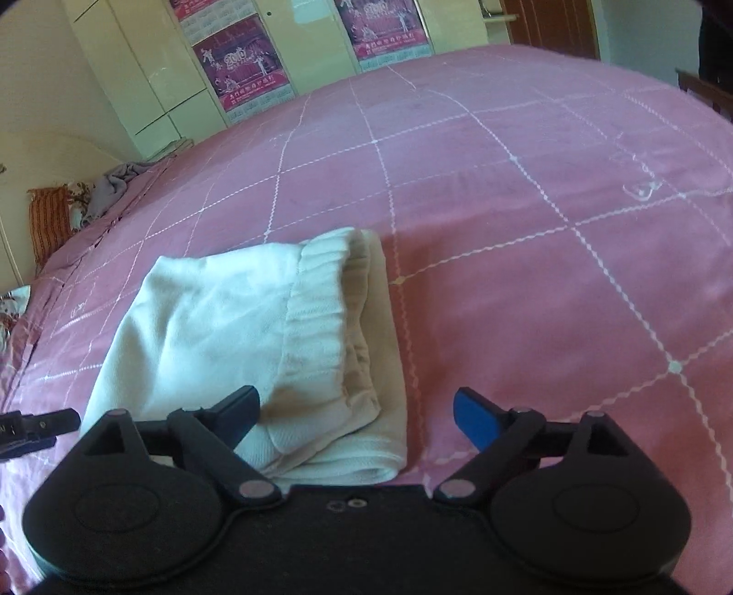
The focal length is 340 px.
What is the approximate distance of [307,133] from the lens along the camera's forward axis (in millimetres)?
595

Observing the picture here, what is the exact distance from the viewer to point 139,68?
121.9 centimetres

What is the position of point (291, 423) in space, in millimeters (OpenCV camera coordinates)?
(-31, 50, 149)

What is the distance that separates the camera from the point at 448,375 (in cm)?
19.1

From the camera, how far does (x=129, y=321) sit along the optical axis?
1.003 feet

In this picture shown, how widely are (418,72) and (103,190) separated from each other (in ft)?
4.00

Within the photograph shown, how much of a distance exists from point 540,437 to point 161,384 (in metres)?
0.28

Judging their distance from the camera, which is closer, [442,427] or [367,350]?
[442,427]

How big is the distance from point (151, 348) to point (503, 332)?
0.977 ft

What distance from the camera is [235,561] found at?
39 mm

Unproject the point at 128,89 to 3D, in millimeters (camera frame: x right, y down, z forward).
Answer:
(-1310, -1265, 1292)

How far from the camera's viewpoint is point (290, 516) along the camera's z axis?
0.05 metres

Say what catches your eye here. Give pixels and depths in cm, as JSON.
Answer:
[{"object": "ribbed waistband", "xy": [320, 311], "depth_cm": 19.3}]

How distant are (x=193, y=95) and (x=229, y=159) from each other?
119.9 centimetres

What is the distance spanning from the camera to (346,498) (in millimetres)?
56

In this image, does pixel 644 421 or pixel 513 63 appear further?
pixel 513 63

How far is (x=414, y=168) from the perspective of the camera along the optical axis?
0.38m

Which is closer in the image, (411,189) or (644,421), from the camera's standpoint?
(644,421)
